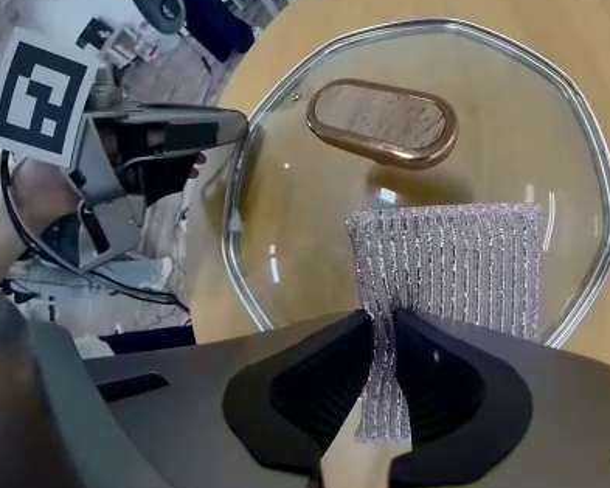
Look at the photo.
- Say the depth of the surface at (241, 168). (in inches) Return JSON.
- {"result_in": 8.8}
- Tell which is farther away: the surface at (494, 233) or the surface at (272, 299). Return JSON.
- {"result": "surface at (272, 299)"}
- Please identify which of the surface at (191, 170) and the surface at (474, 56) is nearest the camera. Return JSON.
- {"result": "surface at (474, 56)"}
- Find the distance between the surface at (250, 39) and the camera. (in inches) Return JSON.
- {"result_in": 58.9}
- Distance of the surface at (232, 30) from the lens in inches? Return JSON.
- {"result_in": 54.8}
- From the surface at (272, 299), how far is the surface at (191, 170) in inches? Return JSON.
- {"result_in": 5.6}
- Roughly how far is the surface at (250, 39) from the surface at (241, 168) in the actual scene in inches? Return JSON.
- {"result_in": 79.0}
